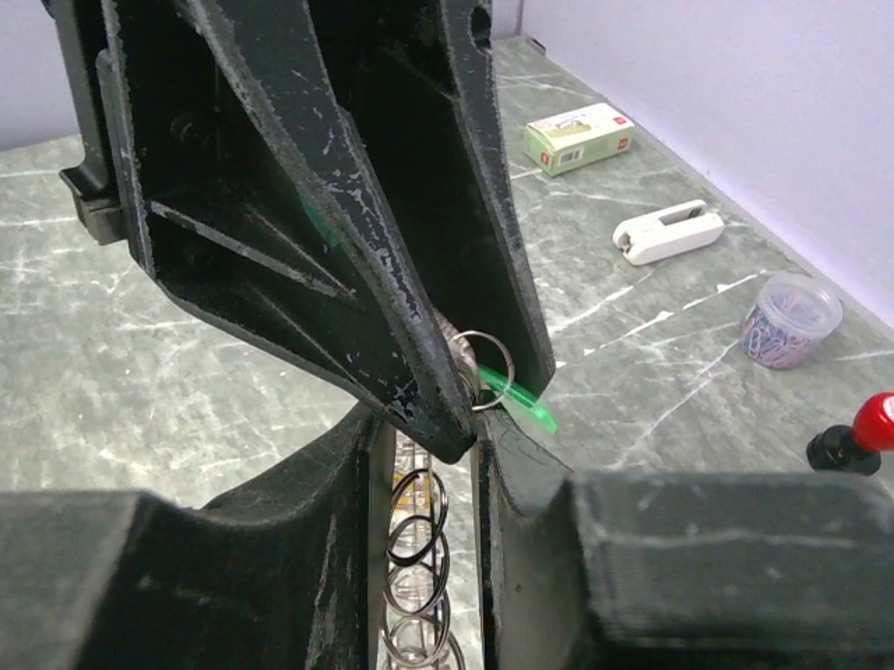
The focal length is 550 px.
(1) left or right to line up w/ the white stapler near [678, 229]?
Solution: right
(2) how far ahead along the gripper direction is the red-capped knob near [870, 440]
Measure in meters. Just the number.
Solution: 0.089
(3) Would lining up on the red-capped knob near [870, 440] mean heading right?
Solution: Yes
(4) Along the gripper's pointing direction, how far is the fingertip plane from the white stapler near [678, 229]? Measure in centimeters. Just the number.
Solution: 31.6
